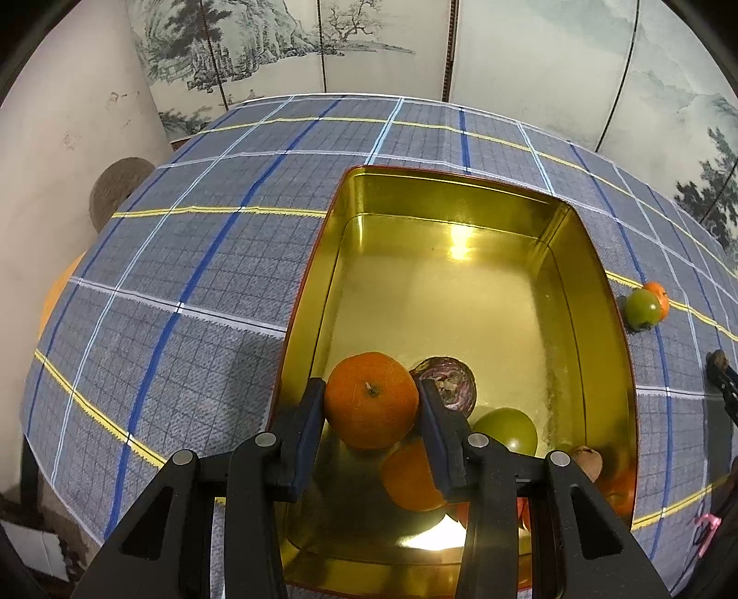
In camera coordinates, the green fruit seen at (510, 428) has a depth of 107 millimetres.
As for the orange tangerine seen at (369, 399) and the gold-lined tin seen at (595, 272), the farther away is the gold-lined tin.
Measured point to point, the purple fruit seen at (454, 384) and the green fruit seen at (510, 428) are 34 millimetres apart.
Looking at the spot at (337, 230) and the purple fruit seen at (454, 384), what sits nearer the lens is the purple fruit seen at (454, 384).
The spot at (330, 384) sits 105 millimetres from the camera.
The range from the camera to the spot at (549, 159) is 295 millimetres.
